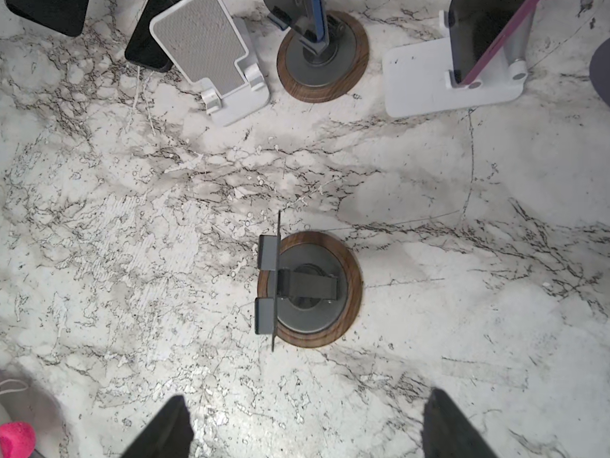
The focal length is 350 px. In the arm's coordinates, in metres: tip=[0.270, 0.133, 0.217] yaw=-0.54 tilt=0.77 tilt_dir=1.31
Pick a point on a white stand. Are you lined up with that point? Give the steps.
White stand: pixel (423, 89)
Spot straight below the gripper: (355, 350)
Offset right in the picture ≈ 0.072 m
Offset up in the picture ≈ 0.207 m
Picture right, in the arm's axes = (cos(yaw), sin(yaw)) = (cos(-0.54), sin(-0.54)) = (0.858, -0.514)
Picture up, in the arm's axes = (-sin(yaw), cos(yaw)) = (0.514, 0.858)
Move = offset right × picture right + offset up × picture up = 0.072 × (0.858, -0.514) + 0.207 × (0.514, 0.858) = (0.168, 0.141) m
Goal = tip + move = (0.270, 0.133) + (0.168, 0.141) = (0.438, 0.274) m
Distance to move = √(0.168² + 0.141²) = 0.219 m
Lined up (within 0.02 m)? 0.219 ≥ 0.02, so no
